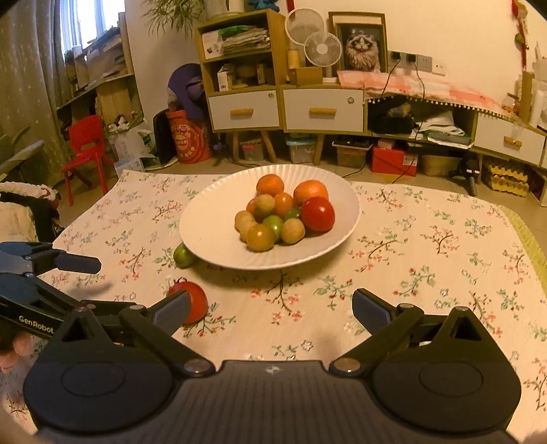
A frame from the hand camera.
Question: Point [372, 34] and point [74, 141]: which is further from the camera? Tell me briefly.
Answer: That's point [74, 141].

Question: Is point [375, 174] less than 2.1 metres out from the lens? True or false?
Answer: true

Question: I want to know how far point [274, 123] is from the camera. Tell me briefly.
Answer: Approximately 1.133 metres.

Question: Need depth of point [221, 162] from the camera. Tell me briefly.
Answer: About 1.397 metres.

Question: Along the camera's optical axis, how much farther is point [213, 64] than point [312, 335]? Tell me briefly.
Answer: It's 0.872 metres farther away.

